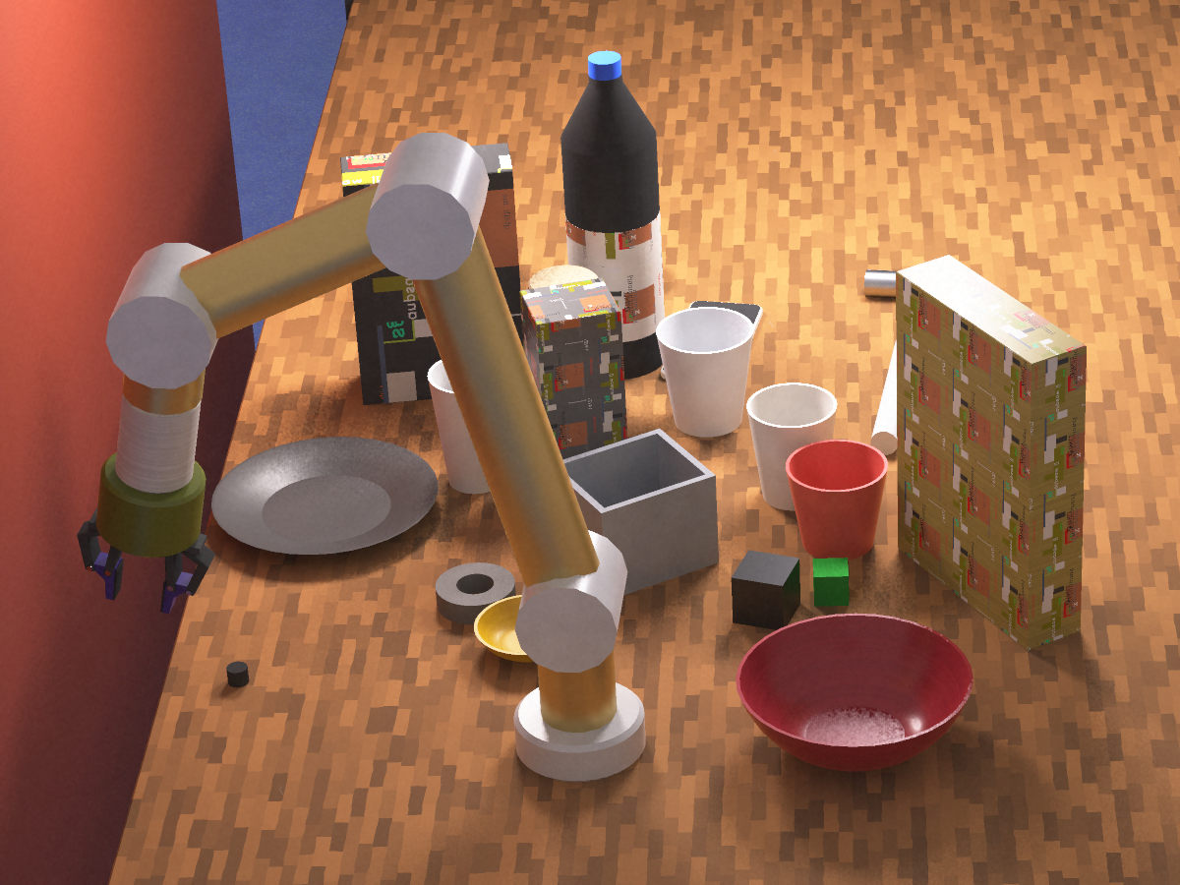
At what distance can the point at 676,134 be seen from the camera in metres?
3.843

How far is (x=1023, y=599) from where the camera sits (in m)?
2.942

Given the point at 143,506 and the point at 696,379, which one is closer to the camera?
the point at 143,506

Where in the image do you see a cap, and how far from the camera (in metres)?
(237, 674), 2.966 metres

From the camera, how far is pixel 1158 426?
10.708 ft

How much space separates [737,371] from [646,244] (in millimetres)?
162

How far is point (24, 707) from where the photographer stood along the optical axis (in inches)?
126.00

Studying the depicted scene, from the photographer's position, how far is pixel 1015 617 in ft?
9.717

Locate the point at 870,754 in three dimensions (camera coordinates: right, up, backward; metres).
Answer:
(0.216, -0.240, -2.766)

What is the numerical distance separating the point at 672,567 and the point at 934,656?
0.949 ft

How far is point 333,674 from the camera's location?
298.3cm

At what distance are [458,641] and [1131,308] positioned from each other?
0.825m

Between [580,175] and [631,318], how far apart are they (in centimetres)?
15.2

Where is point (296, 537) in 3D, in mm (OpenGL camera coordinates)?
(-258, -83, -3165)

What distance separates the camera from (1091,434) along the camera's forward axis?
128.26 inches

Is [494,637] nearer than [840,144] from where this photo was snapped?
Yes

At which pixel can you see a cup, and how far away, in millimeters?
[837,496], 3047 millimeters

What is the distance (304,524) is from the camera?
10.444 ft

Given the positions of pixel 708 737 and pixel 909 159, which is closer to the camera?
pixel 708 737
